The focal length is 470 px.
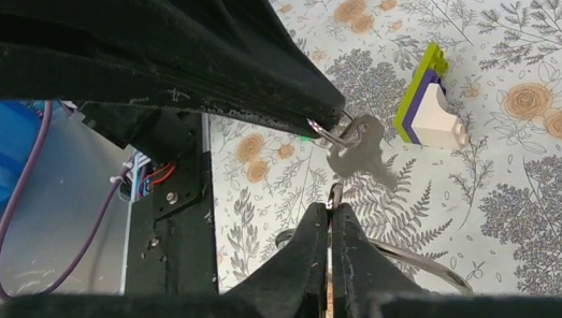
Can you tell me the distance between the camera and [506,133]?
377 mm

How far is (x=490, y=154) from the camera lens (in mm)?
376

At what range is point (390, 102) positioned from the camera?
468 mm

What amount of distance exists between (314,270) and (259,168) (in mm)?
434

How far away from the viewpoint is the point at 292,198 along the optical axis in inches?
18.62

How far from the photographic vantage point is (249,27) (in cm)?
16.0

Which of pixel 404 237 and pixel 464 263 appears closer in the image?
pixel 464 263

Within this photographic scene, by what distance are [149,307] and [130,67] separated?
0.354 feet

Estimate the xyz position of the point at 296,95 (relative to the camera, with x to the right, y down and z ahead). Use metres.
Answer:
(0.005, -0.020, 0.145)

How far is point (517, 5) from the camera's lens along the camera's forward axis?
0.442m

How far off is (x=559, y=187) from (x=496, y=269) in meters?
0.079

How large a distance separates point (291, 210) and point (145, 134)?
0.210 meters

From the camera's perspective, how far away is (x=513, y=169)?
35.8 cm

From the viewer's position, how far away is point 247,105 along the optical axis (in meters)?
0.144

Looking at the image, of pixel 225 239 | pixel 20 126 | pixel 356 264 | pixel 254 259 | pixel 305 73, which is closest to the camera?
pixel 356 264

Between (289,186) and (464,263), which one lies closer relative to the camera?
(464,263)

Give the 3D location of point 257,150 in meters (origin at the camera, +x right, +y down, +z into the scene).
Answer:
(-0.026, -0.009, 0.541)

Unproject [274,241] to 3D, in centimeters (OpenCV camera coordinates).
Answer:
(-0.5, 8.0, 45.7)

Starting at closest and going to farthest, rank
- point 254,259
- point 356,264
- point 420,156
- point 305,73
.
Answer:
point 356,264 < point 305,73 < point 420,156 < point 254,259

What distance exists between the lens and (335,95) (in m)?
0.156

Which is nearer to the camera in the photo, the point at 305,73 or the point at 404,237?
the point at 305,73

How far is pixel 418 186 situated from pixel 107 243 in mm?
398

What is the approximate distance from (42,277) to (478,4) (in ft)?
2.068
